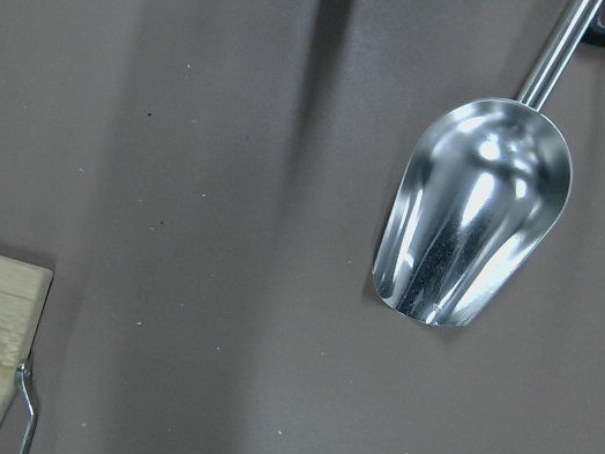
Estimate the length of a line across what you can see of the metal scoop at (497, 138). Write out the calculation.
Physical size ≈ 8.6 cm
Endpoints: (459, 106), (567, 197)
Apparent size = √((567 − 459)² + (197 − 106)²) = 141 px
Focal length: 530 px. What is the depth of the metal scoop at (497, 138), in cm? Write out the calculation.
Distance = focal length × physical size / apparent size = 530 × 8.6 / 141 = 32.3 cm
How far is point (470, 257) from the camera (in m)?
0.34
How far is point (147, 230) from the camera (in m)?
0.36
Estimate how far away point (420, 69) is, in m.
0.37
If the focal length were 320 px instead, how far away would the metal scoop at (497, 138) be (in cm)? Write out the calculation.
Distance = focal length × physical size / apparent size = 320 × 8.6 / 141 = 19.5 cm
